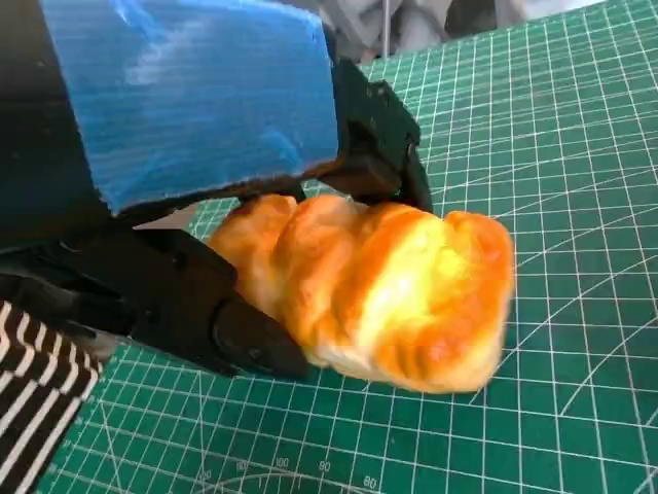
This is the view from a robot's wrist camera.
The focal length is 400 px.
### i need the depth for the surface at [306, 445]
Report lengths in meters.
The surface at [306, 445] sits about 0.136 m away.

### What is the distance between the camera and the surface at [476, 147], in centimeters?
Roughly 19.2 cm from the viewpoint.

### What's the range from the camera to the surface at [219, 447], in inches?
That's 5.8 in.

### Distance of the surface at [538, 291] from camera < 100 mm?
no

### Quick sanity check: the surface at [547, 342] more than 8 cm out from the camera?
yes

